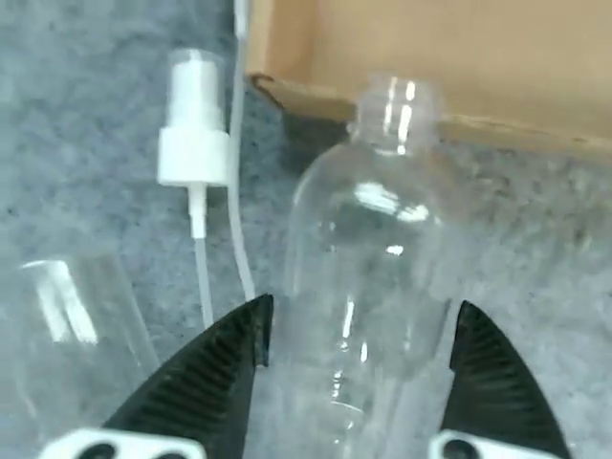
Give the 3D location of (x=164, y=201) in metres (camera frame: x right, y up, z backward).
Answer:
(-0.053, 0.010, -0.151)

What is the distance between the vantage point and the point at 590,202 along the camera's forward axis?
130 millimetres

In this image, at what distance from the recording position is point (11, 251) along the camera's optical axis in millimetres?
161

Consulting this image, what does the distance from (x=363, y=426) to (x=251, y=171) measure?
0.299 ft

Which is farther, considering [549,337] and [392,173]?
[549,337]

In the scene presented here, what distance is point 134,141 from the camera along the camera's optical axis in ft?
0.495

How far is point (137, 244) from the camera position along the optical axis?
0.153m

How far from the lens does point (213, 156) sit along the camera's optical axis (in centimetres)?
13.2

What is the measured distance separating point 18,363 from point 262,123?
13.0cm

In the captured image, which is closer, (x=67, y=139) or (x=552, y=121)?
(x=552, y=121)

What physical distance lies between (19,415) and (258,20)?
17.0 cm

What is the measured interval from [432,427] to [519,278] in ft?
0.184

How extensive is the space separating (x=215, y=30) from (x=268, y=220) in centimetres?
6.6

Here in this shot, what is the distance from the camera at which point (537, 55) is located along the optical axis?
0.128 meters

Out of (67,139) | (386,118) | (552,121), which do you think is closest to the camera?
(386,118)

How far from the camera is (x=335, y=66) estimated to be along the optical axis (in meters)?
0.137

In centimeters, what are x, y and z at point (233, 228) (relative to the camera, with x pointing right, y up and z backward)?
(-2.8, 0.1, -14.8)

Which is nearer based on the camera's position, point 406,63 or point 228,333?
point 228,333

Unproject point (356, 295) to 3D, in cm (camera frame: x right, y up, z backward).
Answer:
(1.1, -1.8, -12.0)

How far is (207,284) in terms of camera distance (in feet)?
0.494

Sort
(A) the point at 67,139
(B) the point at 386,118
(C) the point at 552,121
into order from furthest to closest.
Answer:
(A) the point at 67,139 → (C) the point at 552,121 → (B) the point at 386,118

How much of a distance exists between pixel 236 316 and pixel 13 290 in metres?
0.105

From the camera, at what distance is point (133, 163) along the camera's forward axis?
15.1cm
